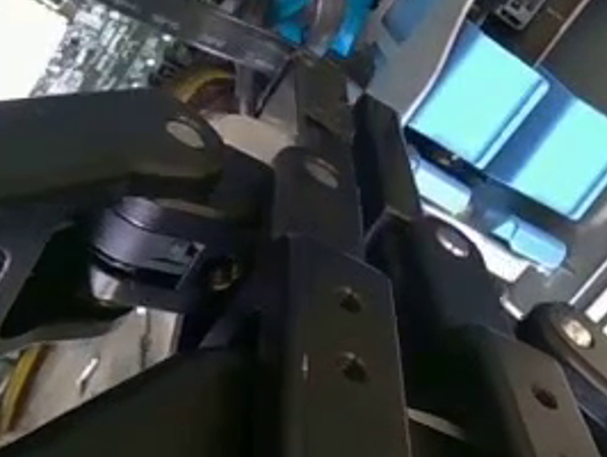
**Depth to the spot at (62,375), please. Use inches.**
I'd estimate 13.3 in.

**Depth to the spot at (247,369), please. Use inches.**
I'd estimate 3.5 in.

**Depth to the spot at (411,117), please. Use inches.**
I'd estimate 8.0 in.

**Depth to the spot at (448,44), please. Use inches.**
I'd estimate 7.9 in.

**Depth to the spot at (320,94), please. Use inches.**
I'd estimate 5.6 in.

**Depth to the spot at (489,209), please. Use inches.**
I'd estimate 8.8 in.

